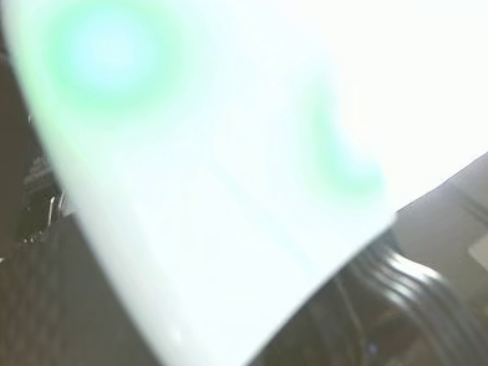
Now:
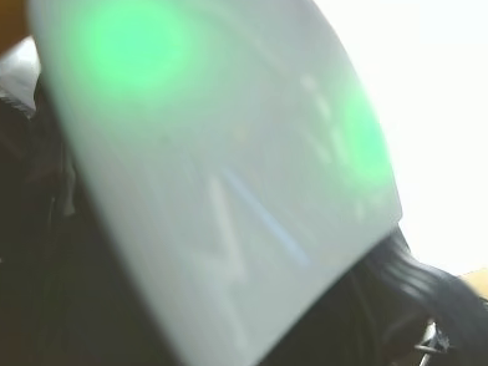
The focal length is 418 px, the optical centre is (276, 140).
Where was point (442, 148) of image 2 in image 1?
[359, 55]
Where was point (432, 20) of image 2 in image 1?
out of view
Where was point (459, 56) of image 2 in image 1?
out of view
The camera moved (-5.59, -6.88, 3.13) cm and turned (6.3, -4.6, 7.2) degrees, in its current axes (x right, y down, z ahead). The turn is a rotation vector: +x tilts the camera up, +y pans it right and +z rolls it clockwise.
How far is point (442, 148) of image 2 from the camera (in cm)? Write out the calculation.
Match in image 1: (359, 55)
Lens distortion: small
With the camera's turn undone = (359, 55) rotated by (-6.3, 4.6, -7.2) degrees = (384, 89)
Shift in y = 89 - 148 = -59 px
Pixels from centre = 89 - 140 = -51 px
Depth = (focal length * move down - pixels from centre * move ahead) / shift = (418 * (-6.88) - (-51) * 3.13) / (-59) = (-2875.84 - (-159.63)) / (-59) = -2716.21 / (-59) = 46.0 cm
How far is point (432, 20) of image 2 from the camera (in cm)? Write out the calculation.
Match in image 1: out of view, so can't triangulate
Depth: about 37.1 cm
